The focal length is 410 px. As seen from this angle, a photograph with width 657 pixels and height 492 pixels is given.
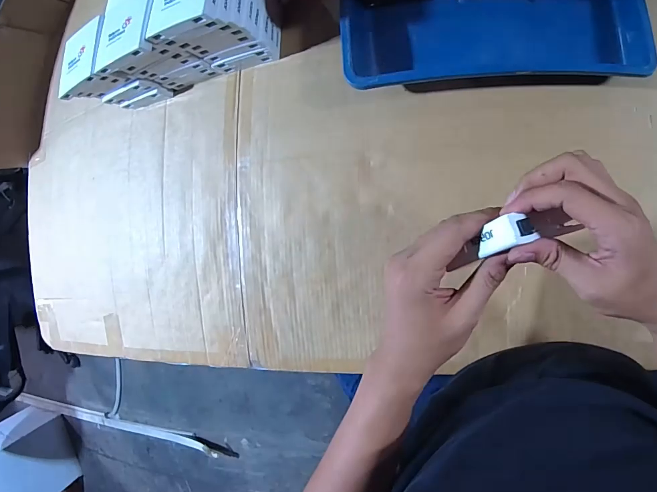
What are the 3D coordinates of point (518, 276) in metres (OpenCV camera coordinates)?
(0.212, 0.032, 0.429)

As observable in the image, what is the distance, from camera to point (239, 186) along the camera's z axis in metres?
0.535

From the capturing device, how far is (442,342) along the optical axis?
293 millimetres

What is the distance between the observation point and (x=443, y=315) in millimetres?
288

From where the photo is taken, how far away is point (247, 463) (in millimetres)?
1435

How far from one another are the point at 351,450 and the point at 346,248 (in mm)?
235

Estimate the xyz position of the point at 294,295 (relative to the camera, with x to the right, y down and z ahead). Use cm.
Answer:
(-4.4, 6.1, 51.9)

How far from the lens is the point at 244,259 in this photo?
0.540m

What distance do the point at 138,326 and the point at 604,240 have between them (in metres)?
0.645

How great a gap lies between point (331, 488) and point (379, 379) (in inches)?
5.10

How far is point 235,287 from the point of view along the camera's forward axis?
546mm

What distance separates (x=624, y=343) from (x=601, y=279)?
234 mm

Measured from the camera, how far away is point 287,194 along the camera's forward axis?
51.4 cm

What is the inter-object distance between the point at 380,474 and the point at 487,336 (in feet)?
0.679

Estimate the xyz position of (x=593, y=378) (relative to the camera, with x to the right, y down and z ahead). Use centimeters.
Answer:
(23.5, 11.8, 29.9)

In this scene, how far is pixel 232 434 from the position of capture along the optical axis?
1.442 metres

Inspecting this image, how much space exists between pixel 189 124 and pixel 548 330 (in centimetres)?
54.8

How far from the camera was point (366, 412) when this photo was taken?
333 mm
